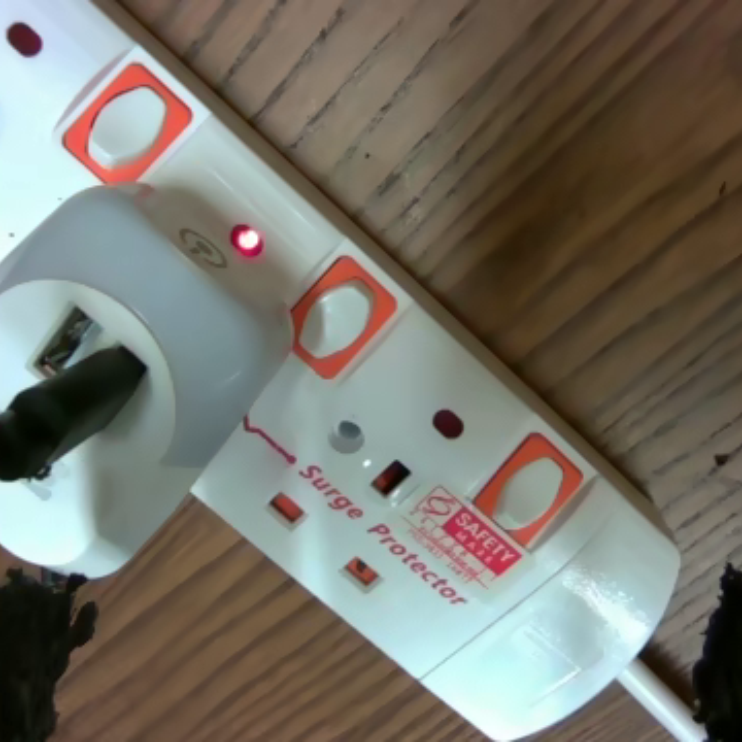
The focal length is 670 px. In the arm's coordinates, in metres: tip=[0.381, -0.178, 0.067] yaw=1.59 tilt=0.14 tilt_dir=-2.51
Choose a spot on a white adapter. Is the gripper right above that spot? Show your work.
White adapter: at (126, 487)
Spot straight below the gripper: (410, 468)
Error right in the picture ≈ -0.045 m
Error up in the picture ≈ 0.010 m (measured in the arm's xy plane; from this camera angle, the point appears below the landing spot)
Picture right, in the arm's axes = (cos(yaw), sin(yaw)) = (cos(1.59), sin(1.59)) = (-0.019, 1.000)
Picture up, in the arm's axes = (-sin(yaw), cos(yaw)) = (-1.000, -0.019)
Move = error right · picture right + error up · picture up = -0.045 · (-0.019, 1.000) + 0.010 · (-1.000, -0.019) = (-0.009, -0.045) m
Target = tip + move = (0.381, -0.178) + (-0.009, -0.045) = (0.372, -0.223) m
Length of the move = √((-0.009)² + (-0.045)²) = 0.046 m
Lined up (within 0.02 m)? 0.046 ≥ 0.02, so no
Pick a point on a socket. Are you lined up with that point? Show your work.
Socket: at (419, 514)
Spot straight below the gripper: (410, 468)
Error right in the picture ≈ 0.002 m
Error up in the picture ≈ -0.010 m
Picture right, in the arm's axes = (cos(yaw), sin(yaw)) = (cos(1.59), sin(1.59)) = (-0.019, 1.000)
Picture up, in the arm's axes = (-sin(yaw), cos(yaw)) = (-1.000, -0.019)
Move = error right · picture right + error up · picture up = 0.002 · (-0.019, 1.000) + (-0.010) · (-1.000, -0.019) = (0.010, 0.002) m
Target = tip + move = (0.381, -0.178) + (0.010, 0.002) = (0.391, -0.176) m
Length of the move = √(0.010² + 0.002²) = 0.010 m
Lined up (within 0.02 m)? 0.010 < 0.02, so yes
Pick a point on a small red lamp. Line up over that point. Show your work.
Small red lamp: at (246, 244)
Spot straight below the gripper: (410, 468)
Error right in the picture ≈ -0.032 m
Error up in the picture ≈ 0.046 m
Picture right, in the arm's axes = (cos(yaw), sin(yaw)) = (cos(1.59), sin(1.59)) = (-0.019, 1.000)
Picture up, in the arm's axes = (-sin(yaw), cos(yaw)) = (-1.000, -0.019)
Move = error right · picture right + error up · picture up = -0.032 · (-0.019, 1.000) + 0.046 · (-1.000, -0.019) = (-0.045, -0.033) m
Target = tip + move = (0.381, -0.178) + (-0.045, -0.033) = (0.336, -0.211) m
Length of the move = √((-0.045)² + (-0.033)²) = 0.056 m
Lined up already (within 0.02 m)? 0.056 ≥ 0.02, so no
